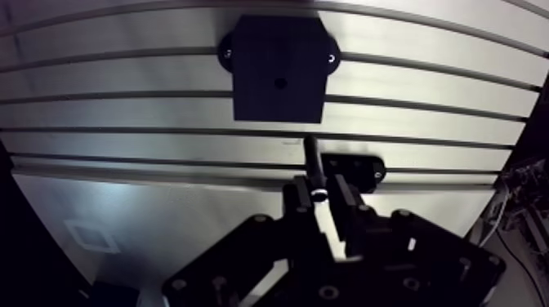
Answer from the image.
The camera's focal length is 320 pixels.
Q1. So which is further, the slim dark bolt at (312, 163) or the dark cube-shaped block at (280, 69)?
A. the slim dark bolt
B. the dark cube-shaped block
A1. B

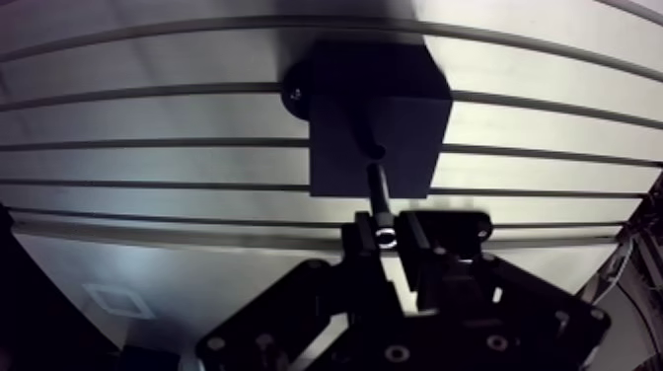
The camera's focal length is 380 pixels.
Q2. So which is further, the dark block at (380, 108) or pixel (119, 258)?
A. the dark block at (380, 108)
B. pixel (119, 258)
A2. B

